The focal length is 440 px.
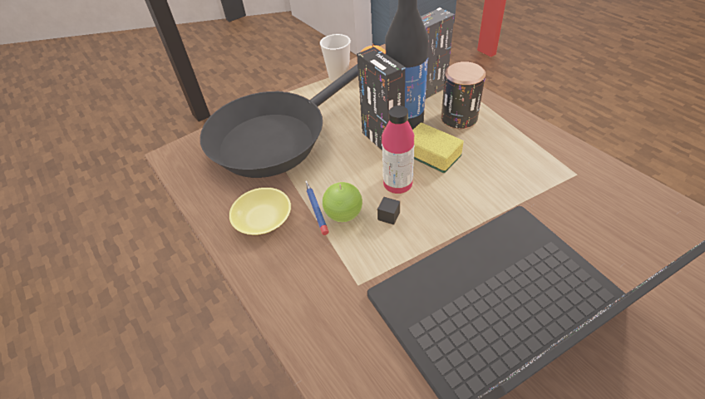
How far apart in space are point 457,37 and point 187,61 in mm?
1583

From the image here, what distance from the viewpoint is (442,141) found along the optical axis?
0.801 meters

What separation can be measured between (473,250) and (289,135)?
438mm

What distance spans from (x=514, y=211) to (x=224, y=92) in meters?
2.100

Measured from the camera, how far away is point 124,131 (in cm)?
228.4

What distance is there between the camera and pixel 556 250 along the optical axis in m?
0.656

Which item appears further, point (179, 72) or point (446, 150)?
point (179, 72)

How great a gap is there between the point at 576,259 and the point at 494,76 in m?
1.951

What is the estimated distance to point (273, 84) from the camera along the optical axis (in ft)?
8.154

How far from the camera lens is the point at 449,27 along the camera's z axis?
2.847ft

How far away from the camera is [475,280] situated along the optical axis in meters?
0.633

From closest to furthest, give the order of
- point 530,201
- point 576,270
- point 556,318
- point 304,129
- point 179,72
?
point 556,318 < point 576,270 < point 530,201 < point 304,129 < point 179,72

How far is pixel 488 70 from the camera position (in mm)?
2429

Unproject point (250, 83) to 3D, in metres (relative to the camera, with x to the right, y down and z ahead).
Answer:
(-0.580, -0.661, 2.508)

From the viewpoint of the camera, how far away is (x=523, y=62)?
245.4 centimetres

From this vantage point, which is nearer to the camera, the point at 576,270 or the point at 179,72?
the point at 576,270

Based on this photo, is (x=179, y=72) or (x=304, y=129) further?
(x=179, y=72)

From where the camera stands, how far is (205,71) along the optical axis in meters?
2.635

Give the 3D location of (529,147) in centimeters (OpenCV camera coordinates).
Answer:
(33.4, -9.8, 82.9)

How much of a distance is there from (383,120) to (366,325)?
36.5cm

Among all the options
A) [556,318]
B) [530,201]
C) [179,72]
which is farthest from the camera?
[179,72]

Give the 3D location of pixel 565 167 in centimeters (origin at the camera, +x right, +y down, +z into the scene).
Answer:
(38.2, -5.7, 78.8)

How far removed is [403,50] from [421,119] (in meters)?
0.162
